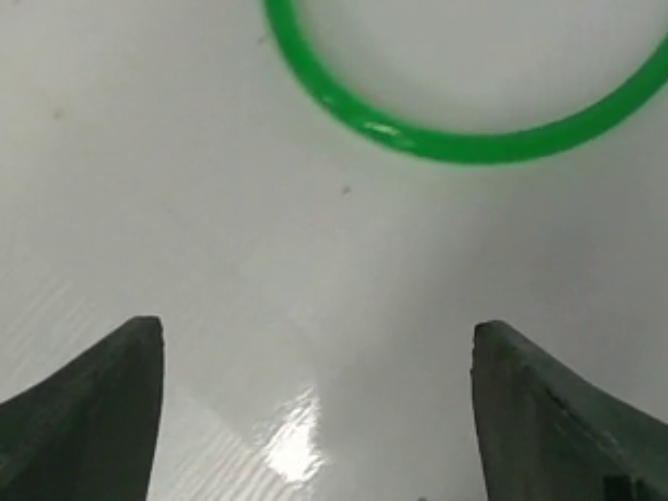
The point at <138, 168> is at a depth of 0.36 m.
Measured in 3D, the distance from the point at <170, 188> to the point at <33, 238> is 0.06 m.
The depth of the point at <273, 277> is 0.35 m.
